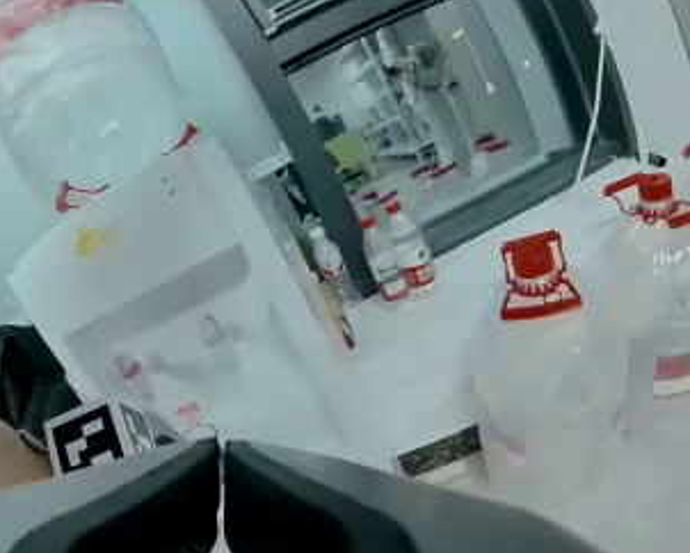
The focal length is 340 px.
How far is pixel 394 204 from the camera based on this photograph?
83.0 centimetres

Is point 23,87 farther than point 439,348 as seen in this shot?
No

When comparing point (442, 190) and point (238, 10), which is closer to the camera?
point (238, 10)

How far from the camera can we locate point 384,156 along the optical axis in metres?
1.32

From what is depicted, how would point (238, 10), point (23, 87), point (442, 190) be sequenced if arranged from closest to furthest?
point (23, 87)
point (238, 10)
point (442, 190)

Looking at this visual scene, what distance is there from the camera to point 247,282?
1.151 ft

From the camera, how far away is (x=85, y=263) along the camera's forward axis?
29.3 centimetres

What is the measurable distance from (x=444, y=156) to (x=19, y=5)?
1387 millimetres

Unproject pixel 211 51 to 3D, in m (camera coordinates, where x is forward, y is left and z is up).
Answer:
(0.822, 0.339, 0.652)

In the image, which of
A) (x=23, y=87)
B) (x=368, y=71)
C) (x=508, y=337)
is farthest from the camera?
(x=368, y=71)

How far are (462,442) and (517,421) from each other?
0.35m

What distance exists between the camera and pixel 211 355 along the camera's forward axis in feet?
1.25

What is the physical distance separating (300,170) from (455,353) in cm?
58.5

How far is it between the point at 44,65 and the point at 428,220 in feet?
3.79

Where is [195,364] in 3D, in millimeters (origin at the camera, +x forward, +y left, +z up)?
(381, 174, -109)

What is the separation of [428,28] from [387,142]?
46.6 centimetres

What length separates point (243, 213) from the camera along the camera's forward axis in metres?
0.31

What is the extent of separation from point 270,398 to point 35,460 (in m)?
0.27

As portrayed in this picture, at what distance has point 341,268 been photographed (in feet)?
3.19

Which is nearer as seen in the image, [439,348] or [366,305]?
[439,348]

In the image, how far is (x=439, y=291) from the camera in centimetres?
90.9

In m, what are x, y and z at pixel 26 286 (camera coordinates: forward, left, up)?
(0.293, 0.373, -0.016)

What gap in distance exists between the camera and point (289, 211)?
3.311ft
